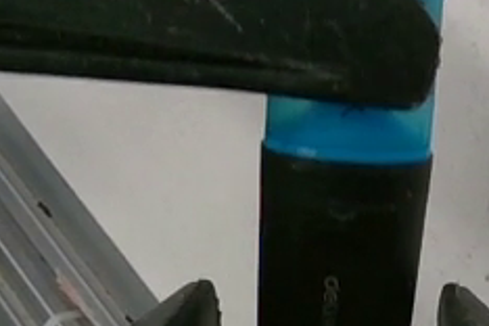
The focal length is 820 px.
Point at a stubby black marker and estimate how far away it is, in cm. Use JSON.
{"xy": [343, 170], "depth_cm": 13.0}
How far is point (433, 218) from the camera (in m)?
0.269
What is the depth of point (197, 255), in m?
0.315
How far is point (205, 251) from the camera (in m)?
0.313
